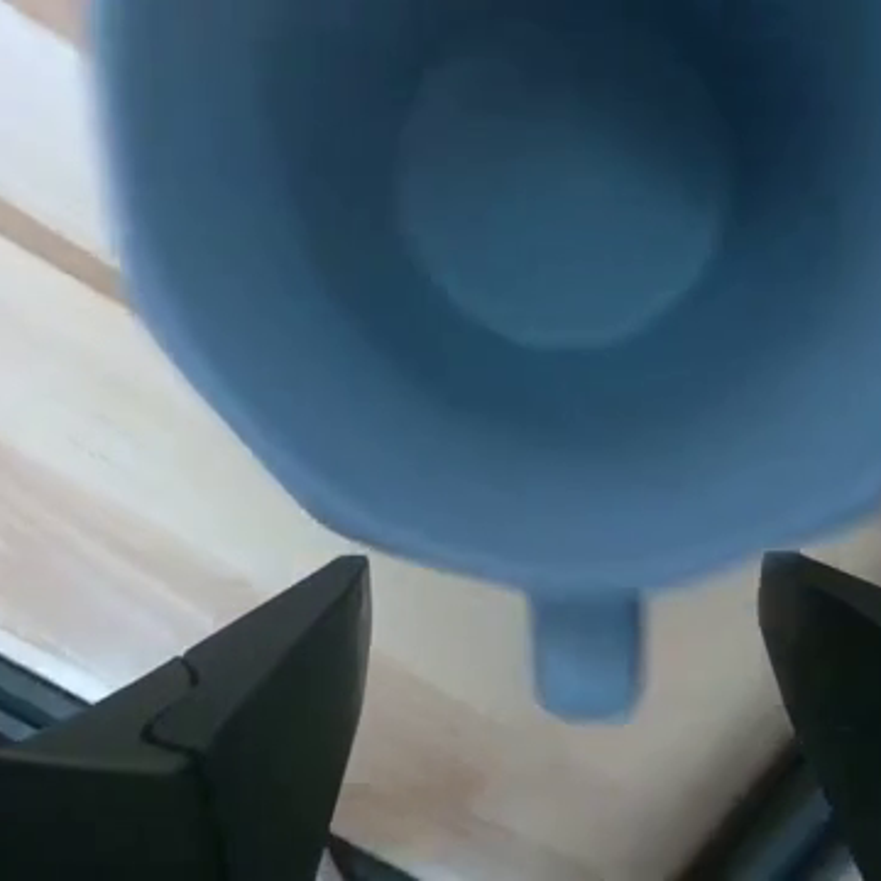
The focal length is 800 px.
In my own camera frame, to point at the mug located at (588, 245) I have to go up.
The off-center distance of the mug located at (588, 245) from the gripper centerline is 0.9 cm to the right.
In the pointing direction, the distance still to close between the jaws and the mug located at (588, 245) is 6.8 cm.
